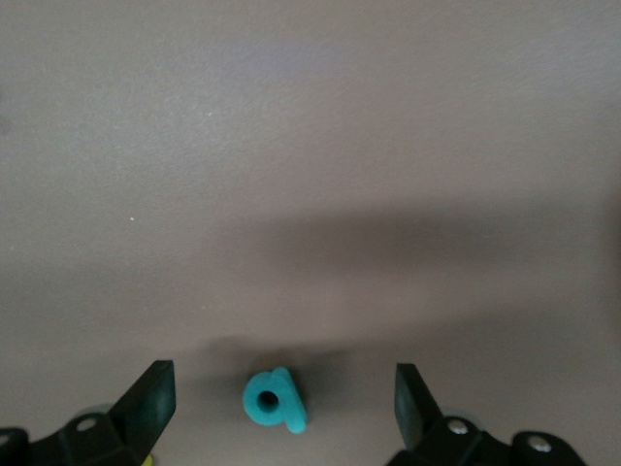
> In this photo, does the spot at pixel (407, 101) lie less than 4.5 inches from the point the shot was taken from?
No.
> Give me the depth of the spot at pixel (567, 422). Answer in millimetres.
Estimated at 182 millimetres.
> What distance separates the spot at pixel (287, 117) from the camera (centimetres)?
I'd estimate 16.5 centimetres.
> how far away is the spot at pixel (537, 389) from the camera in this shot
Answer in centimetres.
About 18.0 centimetres.
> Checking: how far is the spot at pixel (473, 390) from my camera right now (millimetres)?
Depth: 181 millimetres.
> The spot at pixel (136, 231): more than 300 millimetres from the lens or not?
No.
